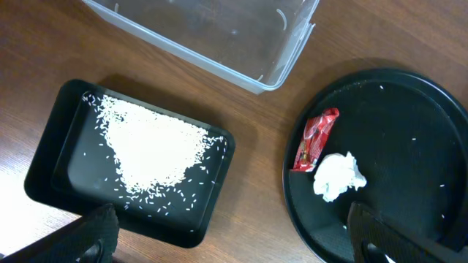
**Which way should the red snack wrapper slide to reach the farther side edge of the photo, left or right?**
left

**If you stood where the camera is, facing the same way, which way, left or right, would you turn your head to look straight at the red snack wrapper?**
right

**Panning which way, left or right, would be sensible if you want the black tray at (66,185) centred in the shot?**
left

